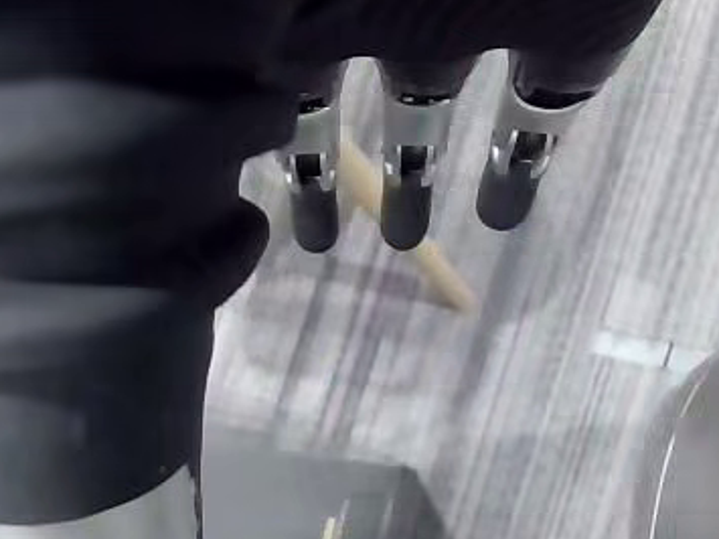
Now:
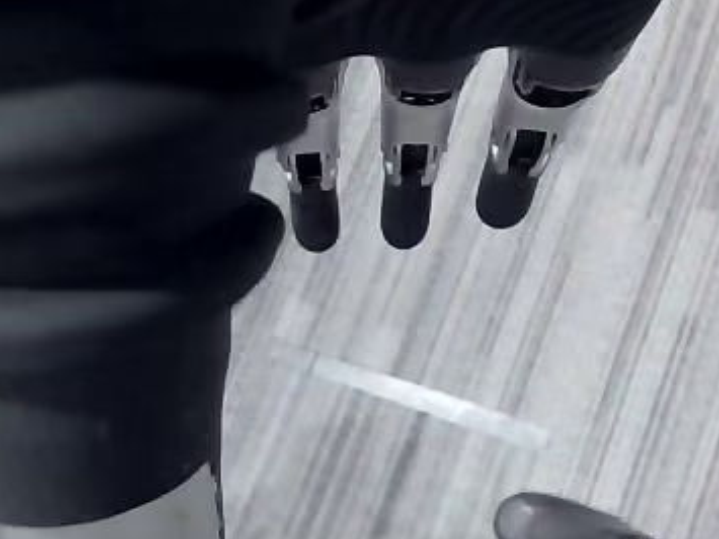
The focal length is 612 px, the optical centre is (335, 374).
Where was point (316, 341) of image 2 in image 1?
[661, 324]
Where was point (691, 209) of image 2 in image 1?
out of view
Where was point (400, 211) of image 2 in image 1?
on the gripper
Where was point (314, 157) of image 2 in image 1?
on the gripper
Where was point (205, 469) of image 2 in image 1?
on the gripper
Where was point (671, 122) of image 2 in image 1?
out of view
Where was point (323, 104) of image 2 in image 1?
on the gripper
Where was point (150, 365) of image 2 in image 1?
on the gripper
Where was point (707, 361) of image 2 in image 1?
out of view
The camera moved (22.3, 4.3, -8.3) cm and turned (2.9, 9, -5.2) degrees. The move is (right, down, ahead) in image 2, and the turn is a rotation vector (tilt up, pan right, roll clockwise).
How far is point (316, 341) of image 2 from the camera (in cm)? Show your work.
Same point in image 1: (661, 324)
Lens distortion: small
Corrected for the turn = (661, 324) rotated by (-2.9, -9, 5.2) degrees = (547, 381)
Disparity in x = 547 − 316 = 231 px
Pixels from centre = 547 − 335 = 212 px
Depth = (focal length × move right − pixels from centre × move ahead) / disparity = (612 × 22.3 − 212 × (-8.3)) / 231 = (13647.6 − (-1759.6)) / 231 = 15407.2 / 231 = 66.7 cm
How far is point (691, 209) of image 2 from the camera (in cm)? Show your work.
Same point in image 1: out of view, so can't triangulate
Depth ≈ 60.1 cm
